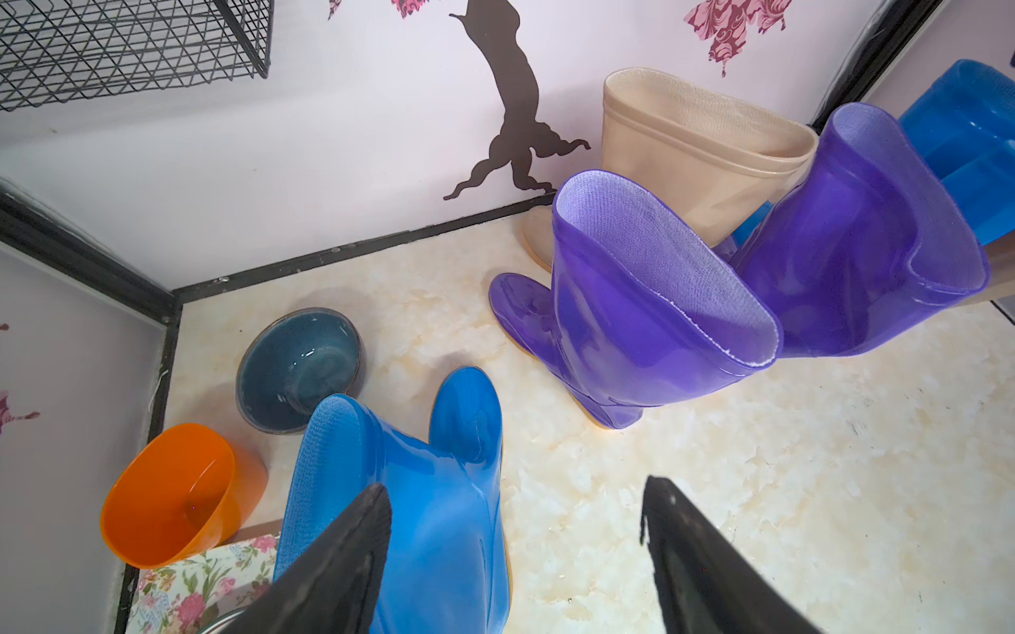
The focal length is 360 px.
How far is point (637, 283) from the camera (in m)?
0.209
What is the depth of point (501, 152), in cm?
54.8
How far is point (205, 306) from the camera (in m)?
0.522
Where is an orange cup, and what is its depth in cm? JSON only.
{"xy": [185, 496], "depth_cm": 40.1}
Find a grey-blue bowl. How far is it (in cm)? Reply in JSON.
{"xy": [301, 362], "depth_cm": 45.5}
